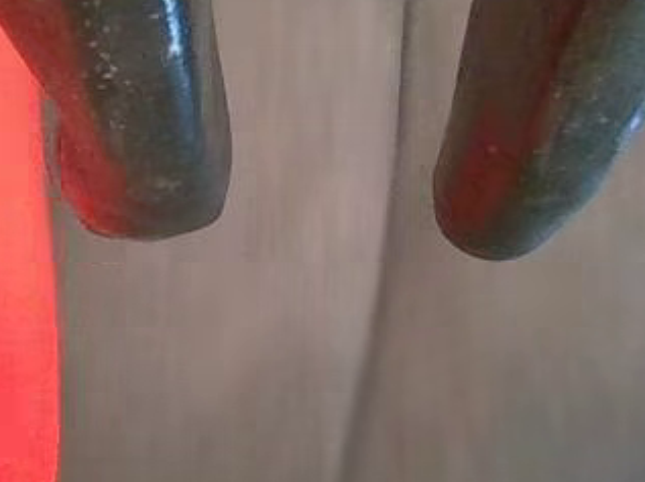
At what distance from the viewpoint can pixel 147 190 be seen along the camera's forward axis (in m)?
0.078

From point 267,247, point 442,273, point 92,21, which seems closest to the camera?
point 92,21

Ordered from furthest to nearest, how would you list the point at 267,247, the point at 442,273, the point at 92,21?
the point at 442,273, the point at 267,247, the point at 92,21

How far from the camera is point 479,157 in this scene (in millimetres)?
85

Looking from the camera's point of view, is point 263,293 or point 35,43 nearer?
point 35,43

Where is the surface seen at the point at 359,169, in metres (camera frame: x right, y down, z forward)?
(0.015, -0.031, 0.353)

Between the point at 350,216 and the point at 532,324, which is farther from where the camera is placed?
the point at 532,324

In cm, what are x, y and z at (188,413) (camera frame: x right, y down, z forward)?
(-5.9, 7.6, 34.8)

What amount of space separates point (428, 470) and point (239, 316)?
16.1 cm

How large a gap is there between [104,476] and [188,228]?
28.0cm

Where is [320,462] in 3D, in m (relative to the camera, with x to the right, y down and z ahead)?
(-0.002, 0.113, 0.409)

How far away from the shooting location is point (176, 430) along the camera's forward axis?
0.348m

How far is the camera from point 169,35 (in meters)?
0.060

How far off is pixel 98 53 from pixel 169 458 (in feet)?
1.042

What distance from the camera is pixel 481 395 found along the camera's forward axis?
0.422m

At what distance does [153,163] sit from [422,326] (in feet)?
1.091

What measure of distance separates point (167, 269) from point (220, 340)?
4.5 cm

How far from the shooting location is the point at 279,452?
0.389 meters

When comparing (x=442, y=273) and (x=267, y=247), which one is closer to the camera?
(x=267, y=247)

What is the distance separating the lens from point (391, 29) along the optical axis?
0.346m

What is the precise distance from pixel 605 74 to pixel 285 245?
0.925 feet

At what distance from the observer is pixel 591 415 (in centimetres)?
45.4

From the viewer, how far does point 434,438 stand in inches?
16.80
